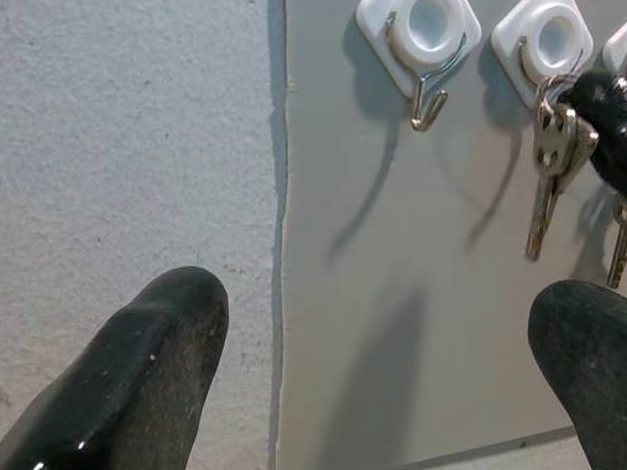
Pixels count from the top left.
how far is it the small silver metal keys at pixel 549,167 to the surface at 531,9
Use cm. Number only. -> 6.8
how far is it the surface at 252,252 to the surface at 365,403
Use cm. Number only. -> 9.1
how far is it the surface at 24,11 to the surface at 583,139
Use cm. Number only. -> 18.3
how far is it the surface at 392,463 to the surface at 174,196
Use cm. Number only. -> 16.6
